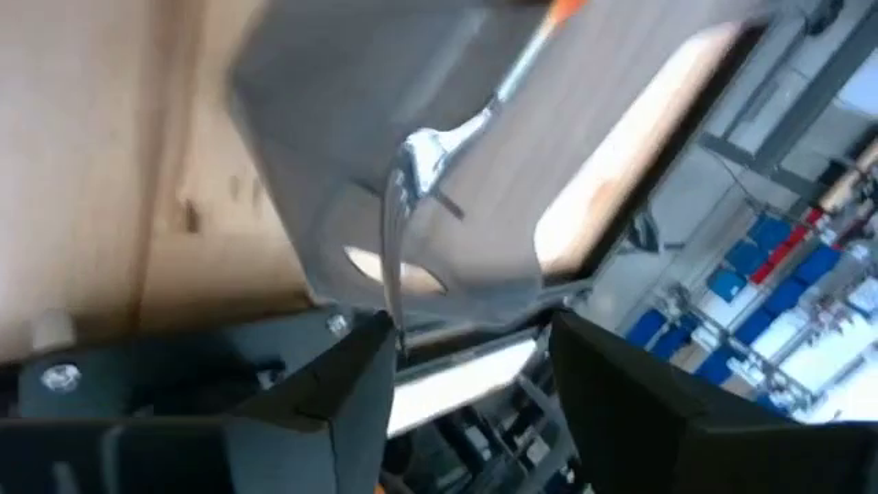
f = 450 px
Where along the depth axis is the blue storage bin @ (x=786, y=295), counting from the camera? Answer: 3596 millimetres
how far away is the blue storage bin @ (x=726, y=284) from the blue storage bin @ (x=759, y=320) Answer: 389 millimetres
